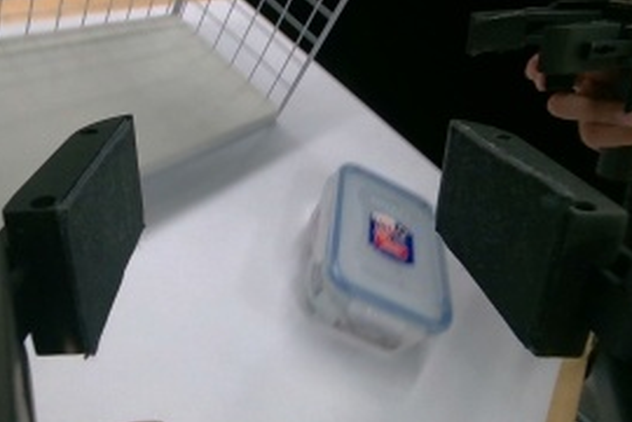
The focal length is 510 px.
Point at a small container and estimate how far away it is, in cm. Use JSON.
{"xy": [378, 259], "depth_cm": 33.1}
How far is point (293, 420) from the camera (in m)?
0.288
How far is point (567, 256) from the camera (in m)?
0.077
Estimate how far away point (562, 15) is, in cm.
29.9
